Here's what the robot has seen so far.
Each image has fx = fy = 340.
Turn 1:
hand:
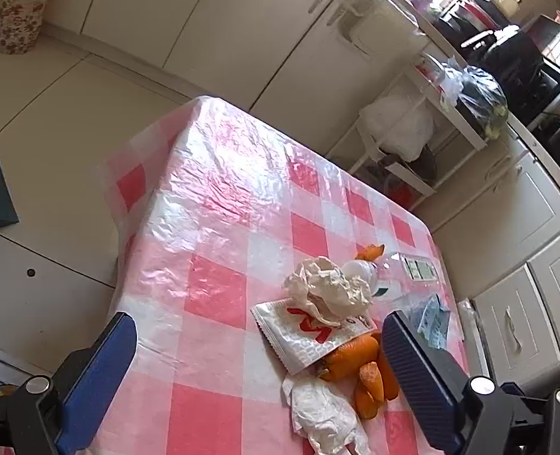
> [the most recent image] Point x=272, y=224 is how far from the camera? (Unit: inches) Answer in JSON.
{"estimate_in": 14.6}
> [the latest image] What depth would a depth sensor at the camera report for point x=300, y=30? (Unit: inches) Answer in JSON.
{"estimate_in": 39.2}
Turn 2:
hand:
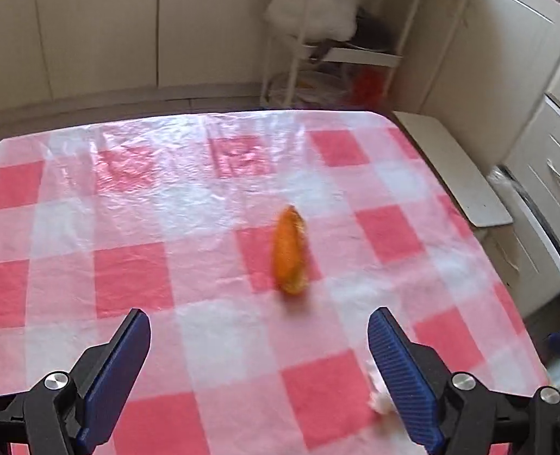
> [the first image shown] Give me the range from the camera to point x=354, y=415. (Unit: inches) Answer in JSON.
{"estimate_in": 10.6}
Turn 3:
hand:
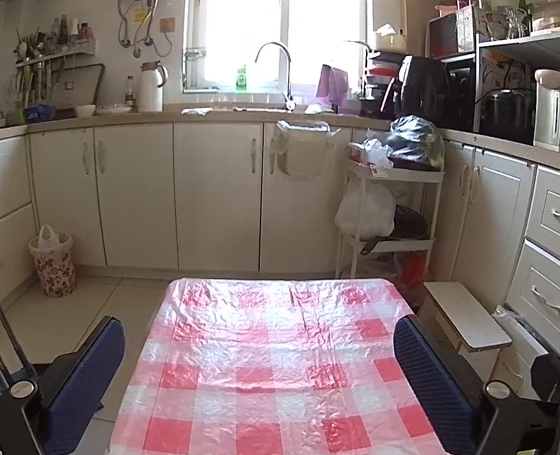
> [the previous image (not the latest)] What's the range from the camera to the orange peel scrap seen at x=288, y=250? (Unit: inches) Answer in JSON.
{"estimate_in": 9.2}
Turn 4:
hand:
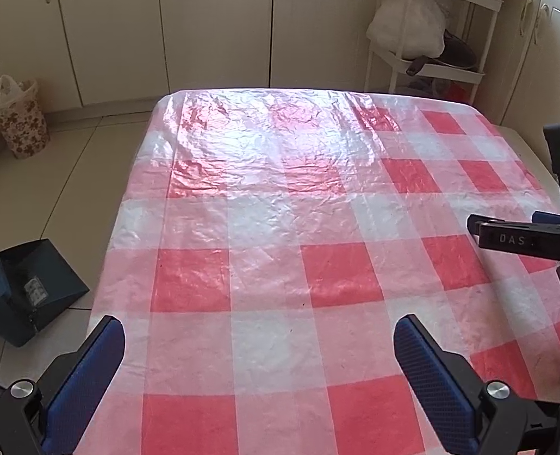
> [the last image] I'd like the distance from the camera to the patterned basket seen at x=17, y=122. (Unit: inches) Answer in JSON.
{"estimate_in": 34.9}
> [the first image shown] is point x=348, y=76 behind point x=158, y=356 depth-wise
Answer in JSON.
{"estimate": true}
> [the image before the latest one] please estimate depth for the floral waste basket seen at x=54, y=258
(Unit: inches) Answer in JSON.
{"estimate_in": 48.3}
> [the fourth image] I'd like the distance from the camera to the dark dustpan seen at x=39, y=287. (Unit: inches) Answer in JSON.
{"estimate_in": 25.4}
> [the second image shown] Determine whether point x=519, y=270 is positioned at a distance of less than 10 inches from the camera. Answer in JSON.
{"estimate": false}
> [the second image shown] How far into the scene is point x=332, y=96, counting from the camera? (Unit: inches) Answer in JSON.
{"estimate_in": 39.7}
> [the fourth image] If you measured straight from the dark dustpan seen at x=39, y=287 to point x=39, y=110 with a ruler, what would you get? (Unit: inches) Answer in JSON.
{"estimate_in": 29.6}
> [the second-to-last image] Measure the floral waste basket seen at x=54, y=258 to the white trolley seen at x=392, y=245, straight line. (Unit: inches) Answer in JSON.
{"estimate_in": 55.9}
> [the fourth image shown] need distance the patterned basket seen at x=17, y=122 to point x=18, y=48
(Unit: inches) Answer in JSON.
{"estimate_in": 12.0}
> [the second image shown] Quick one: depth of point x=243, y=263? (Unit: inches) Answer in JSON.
{"estimate_in": 9.7}
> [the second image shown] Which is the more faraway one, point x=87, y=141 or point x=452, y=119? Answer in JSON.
{"estimate": "point x=452, y=119"}
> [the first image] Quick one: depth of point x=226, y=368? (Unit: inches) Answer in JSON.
{"estimate_in": 9.2}
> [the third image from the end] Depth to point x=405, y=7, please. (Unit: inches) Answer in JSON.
{"estimate_in": 31.8}
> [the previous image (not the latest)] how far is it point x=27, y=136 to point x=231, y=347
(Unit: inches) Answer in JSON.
{"estimate_in": 56.6}
